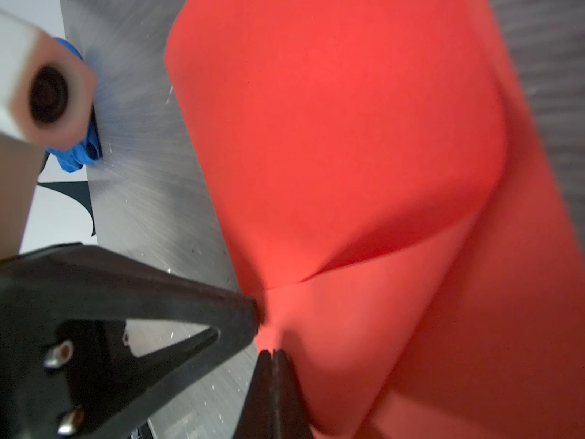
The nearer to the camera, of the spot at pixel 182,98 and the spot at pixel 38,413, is the spot at pixel 38,413.
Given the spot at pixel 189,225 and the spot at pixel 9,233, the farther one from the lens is the spot at pixel 189,225.
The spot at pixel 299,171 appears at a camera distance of 2.9 in.
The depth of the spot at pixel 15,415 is 2.5 in.
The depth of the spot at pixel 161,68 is 5.3 in.
